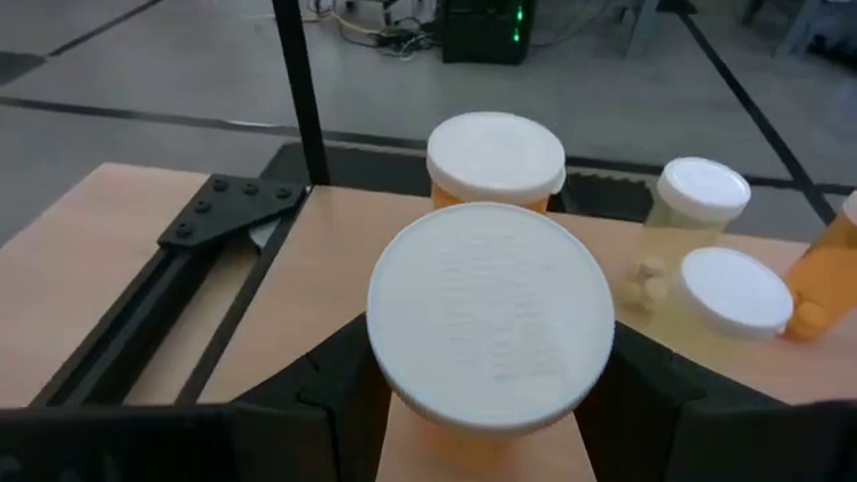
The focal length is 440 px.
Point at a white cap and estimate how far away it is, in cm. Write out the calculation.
Location: (492, 322)
Endpoints: (369, 299), (613, 334)
Apparent size = √((613 - 369)² + (334 - 299)²) = 246 px
Physical size ≈ 4.4 cm
Depth = focal length × physical size / apparent size = 440 × 4.4 / 246 = 7.9 cm
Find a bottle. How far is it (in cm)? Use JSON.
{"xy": [700, 194], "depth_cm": 13.7}
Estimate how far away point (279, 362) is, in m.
0.157
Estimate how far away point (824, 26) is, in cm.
262.3
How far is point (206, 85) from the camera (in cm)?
215.9
